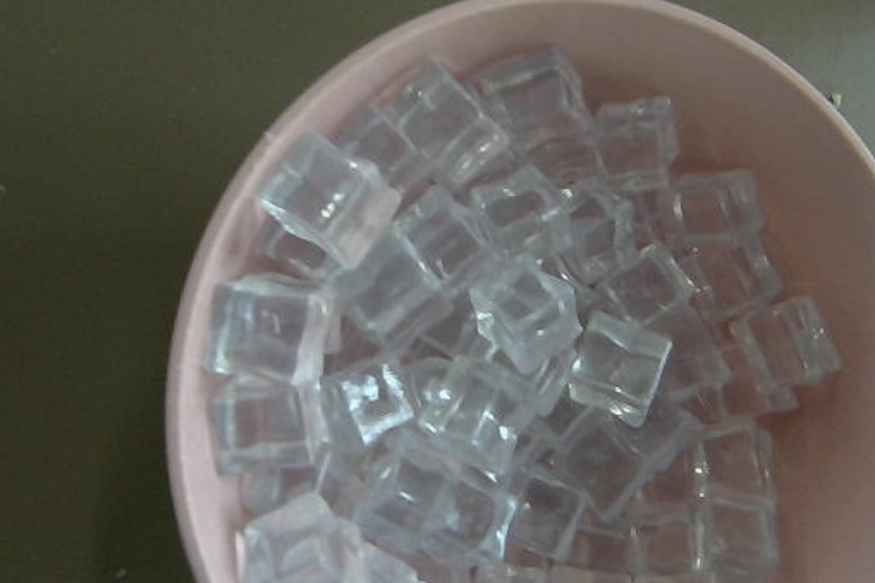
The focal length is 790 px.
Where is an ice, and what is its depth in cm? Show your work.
Pixel: (329, 196)
Edges: (281, 167), (383, 230)
Size in pixels = sqrt((383 - 281)^2 + (230 - 167)^2) = 120 px
Physical size: about 2.9 cm
Depth = focal length * physical size / size in pixels = 790 * 2.9 / 120 = 19.1 cm
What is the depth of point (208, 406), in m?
0.19
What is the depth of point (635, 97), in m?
0.24
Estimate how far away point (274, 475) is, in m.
0.20
